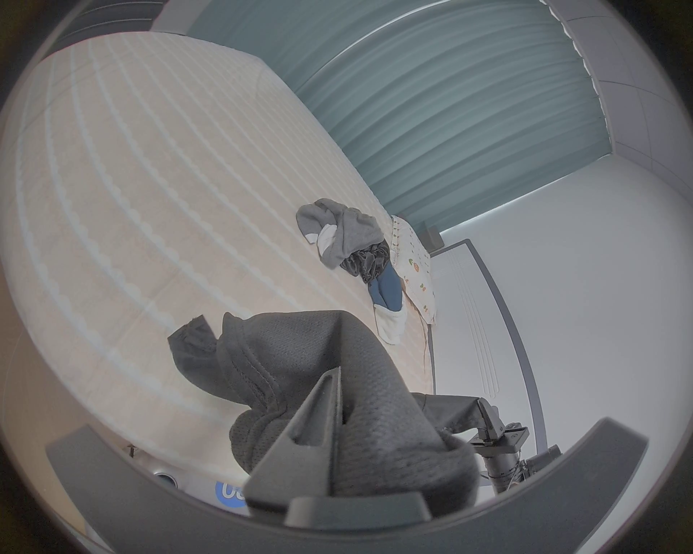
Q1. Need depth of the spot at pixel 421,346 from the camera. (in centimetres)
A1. The camera is separated from the spot at pixel 421,346 by 84.1 centimetres.

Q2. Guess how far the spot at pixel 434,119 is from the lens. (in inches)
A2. The distance between the lens and the spot at pixel 434,119 is 40.7 inches.

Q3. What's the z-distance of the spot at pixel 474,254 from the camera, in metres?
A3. The z-distance from the camera to the spot at pixel 474,254 is 1.135 metres.

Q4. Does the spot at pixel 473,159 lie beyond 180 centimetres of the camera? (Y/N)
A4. N

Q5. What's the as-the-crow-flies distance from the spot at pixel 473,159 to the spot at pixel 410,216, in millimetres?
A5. The straight-line distance between the spot at pixel 473,159 and the spot at pixel 410,216 is 739 millimetres.

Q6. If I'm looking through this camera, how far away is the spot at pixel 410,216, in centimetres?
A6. The spot at pixel 410,216 lies at roughly 165.0 centimetres from the camera.

